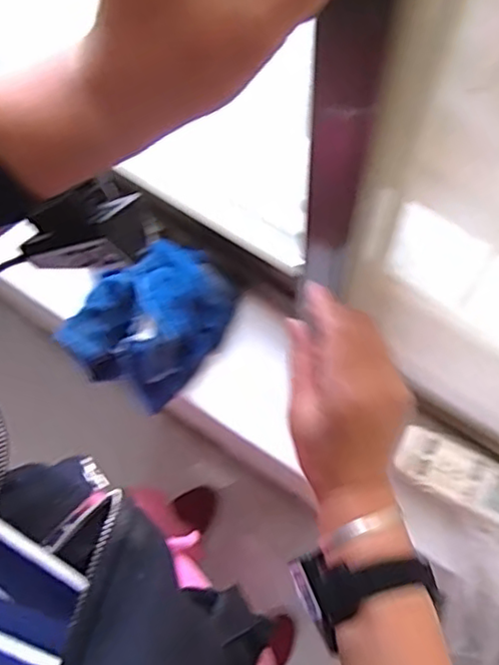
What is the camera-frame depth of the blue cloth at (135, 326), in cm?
62.1
